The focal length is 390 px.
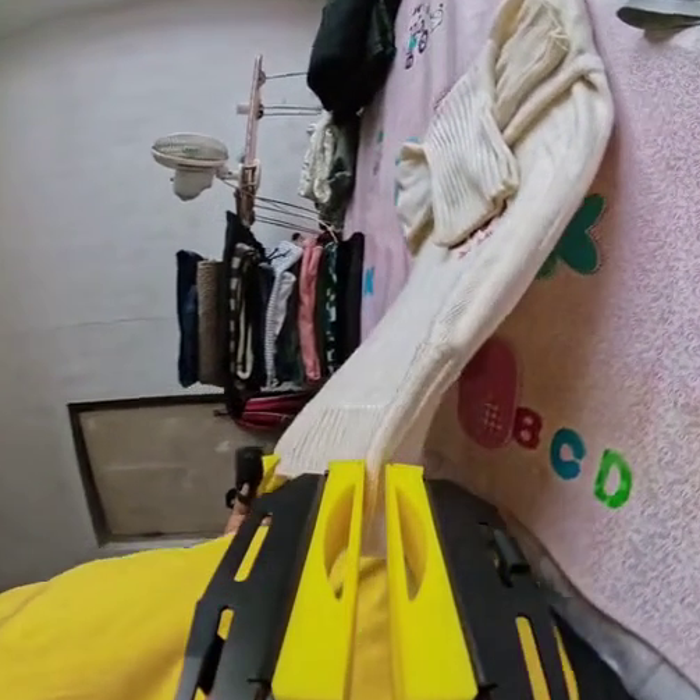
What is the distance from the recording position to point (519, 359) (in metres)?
0.373

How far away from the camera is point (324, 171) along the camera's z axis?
1279mm

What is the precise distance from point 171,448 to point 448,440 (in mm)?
1951

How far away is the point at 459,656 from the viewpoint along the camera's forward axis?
0.051 metres

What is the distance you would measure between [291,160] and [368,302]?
125.6 centimetres

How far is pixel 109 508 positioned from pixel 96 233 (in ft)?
5.165

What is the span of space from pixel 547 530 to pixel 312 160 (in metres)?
1.355

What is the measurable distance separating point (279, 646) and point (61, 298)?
234.0 cm

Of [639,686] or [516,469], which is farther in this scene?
[516,469]

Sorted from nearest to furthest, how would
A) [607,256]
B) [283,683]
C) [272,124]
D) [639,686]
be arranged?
[283,683] → [639,686] → [607,256] → [272,124]

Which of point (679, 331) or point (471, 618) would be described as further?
point (679, 331)

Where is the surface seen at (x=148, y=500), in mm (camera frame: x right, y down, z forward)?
(-1224, 828, 2027)

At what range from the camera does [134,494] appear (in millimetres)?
2001

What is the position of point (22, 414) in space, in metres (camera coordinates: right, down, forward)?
(-1.877, 0.231, 1.778)

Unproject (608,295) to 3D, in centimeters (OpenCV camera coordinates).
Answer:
(19.8, -5.3, 26.8)

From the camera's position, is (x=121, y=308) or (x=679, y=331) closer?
(x=679, y=331)

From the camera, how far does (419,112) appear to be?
692mm

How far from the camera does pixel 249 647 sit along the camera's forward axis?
0.175 ft

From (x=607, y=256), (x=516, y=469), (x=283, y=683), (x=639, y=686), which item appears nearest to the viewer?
(x=283, y=683)

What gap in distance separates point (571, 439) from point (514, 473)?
0.291ft

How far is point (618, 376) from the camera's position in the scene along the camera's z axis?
251mm

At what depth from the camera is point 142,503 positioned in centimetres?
202.0

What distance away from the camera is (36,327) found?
1.767 m
